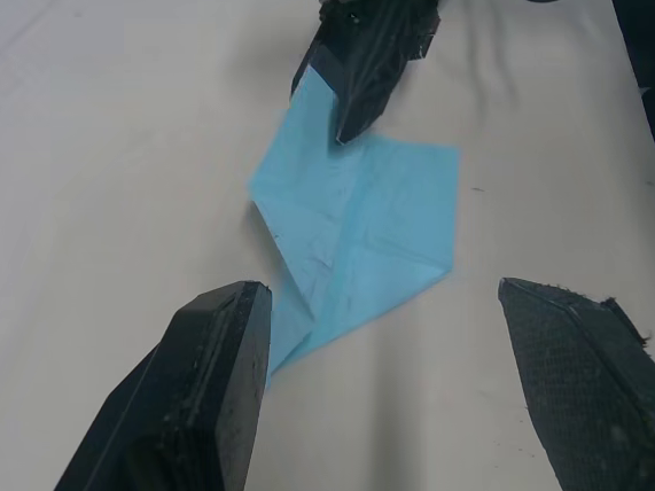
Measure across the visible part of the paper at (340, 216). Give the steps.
Actual size ≈ 9.0 cm
Opposite edges: (268, 224), (456, 204)
Apparent size = √((456 − 268)² + (224 − 204)²) = 189 px
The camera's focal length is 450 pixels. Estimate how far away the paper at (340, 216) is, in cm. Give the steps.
Distance from the camera = focal length × actual size / apparent size = 450 × 9.0 / 189 = 21.4 cm
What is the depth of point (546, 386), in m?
0.078
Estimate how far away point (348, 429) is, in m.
0.165
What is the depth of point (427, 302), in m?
0.190
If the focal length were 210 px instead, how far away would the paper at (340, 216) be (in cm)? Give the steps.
Distance from the camera = focal length × actual size / apparent size = 210 × 9.0 / 189 = 10.0 cm
